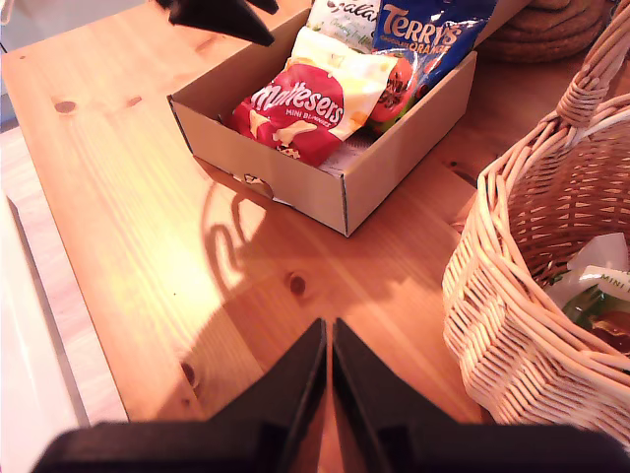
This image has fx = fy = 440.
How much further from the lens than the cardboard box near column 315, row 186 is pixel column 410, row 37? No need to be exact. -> 7 centimetres
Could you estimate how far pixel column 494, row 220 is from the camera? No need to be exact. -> 21 centimetres
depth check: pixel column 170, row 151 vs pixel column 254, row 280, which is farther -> pixel column 170, row 151
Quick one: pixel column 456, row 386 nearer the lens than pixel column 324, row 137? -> yes
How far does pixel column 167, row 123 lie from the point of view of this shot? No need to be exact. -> 50 centimetres
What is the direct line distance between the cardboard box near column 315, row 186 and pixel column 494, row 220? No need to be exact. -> 16 centimetres
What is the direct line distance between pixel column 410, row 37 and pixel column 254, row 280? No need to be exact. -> 26 centimetres
